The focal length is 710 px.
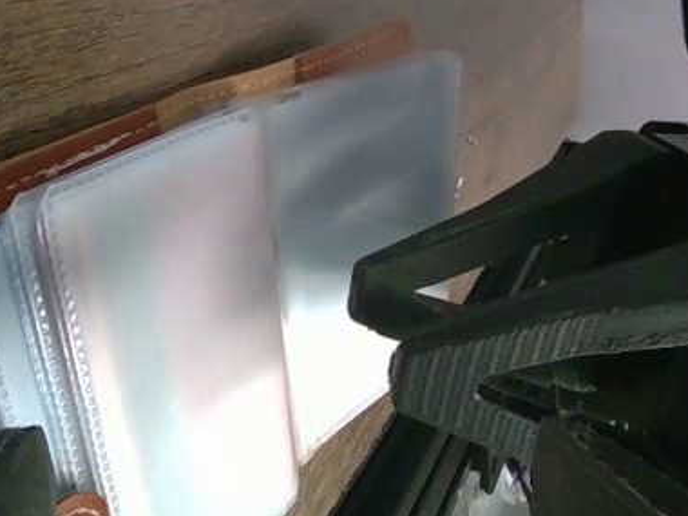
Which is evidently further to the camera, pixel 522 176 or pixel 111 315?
pixel 522 176

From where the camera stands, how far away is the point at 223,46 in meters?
0.15

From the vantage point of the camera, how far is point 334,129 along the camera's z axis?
0.16 metres

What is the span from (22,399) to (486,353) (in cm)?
7.7

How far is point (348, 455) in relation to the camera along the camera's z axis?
0.24m

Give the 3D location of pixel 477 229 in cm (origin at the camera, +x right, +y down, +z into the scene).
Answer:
(2.9, -0.7, 15.8)

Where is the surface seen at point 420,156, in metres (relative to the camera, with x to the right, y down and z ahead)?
(0.020, -0.027, 0.187)

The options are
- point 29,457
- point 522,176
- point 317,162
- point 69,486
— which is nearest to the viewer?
point 29,457

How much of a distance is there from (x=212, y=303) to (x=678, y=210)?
109 millimetres

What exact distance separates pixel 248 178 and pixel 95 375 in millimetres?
51

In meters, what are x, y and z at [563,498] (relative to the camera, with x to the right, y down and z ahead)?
(0.026, 0.028, 0.088)

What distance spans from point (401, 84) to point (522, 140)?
0.918ft

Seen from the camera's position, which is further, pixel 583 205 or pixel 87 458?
pixel 583 205

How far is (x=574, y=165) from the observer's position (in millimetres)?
169

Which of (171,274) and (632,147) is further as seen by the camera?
(632,147)

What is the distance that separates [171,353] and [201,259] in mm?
18

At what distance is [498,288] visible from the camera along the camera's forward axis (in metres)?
0.36

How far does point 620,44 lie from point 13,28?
2.126ft

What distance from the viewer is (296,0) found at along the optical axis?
0.17m

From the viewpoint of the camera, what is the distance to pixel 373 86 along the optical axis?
0.16 m

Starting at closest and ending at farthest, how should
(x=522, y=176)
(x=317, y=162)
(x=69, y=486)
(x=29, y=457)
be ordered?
(x=29, y=457) < (x=69, y=486) < (x=317, y=162) < (x=522, y=176)

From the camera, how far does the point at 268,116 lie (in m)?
0.14

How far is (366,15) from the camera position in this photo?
21.0cm
